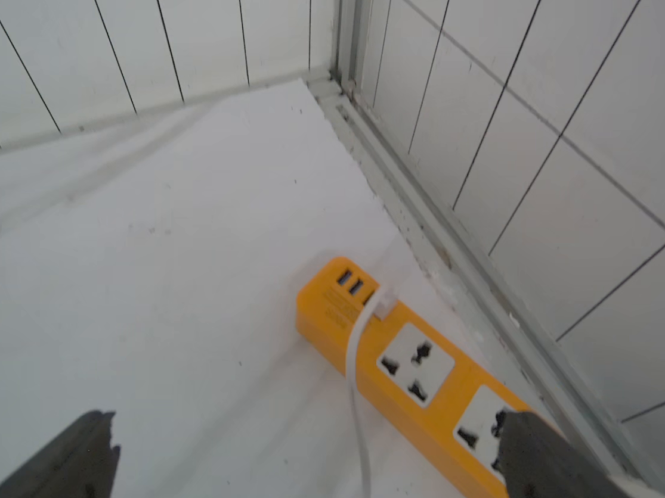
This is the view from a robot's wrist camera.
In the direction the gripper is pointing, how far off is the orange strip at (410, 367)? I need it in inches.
Roughly 3.9 in.
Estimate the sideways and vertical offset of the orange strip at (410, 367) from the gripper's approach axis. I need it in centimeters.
Move the gripper 5.4 cm to the right and 8.8 cm down.
